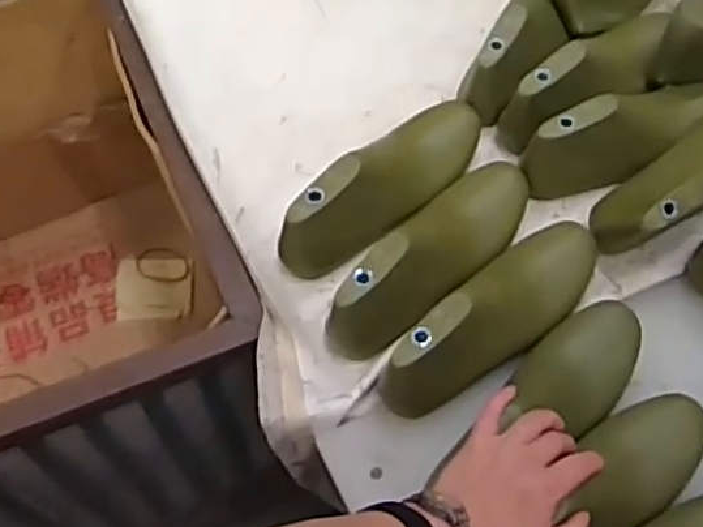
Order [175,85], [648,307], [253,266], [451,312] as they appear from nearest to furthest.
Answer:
1. [451,312]
2. [648,307]
3. [253,266]
4. [175,85]

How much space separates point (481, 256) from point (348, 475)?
0.218 metres

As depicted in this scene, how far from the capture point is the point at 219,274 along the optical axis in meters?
0.784

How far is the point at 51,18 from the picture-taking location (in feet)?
3.315

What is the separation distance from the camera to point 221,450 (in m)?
0.985

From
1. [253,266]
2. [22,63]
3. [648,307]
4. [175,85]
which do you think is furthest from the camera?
[22,63]

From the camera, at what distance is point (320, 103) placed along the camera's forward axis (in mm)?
839

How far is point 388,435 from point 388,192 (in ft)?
0.688

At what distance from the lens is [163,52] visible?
87.6cm

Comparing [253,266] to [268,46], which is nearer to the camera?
[253,266]

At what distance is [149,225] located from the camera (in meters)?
1.281

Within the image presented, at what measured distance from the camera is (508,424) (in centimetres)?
56.6

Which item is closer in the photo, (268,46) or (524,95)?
(524,95)

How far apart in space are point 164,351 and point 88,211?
0.611m

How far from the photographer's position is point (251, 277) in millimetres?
767

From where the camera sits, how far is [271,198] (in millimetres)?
774

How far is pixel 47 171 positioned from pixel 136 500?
486mm

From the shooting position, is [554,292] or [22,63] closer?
[554,292]

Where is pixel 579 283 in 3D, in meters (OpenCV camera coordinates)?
(0.200, 0.018, 0.692)

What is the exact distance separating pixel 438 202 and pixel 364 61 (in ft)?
0.772

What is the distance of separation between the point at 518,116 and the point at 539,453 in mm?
357

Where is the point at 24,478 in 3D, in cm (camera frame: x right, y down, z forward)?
(-31.5, 20.8, 80.9)

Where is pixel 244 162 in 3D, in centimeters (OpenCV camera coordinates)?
(-10.2, -9.7, 79.8)
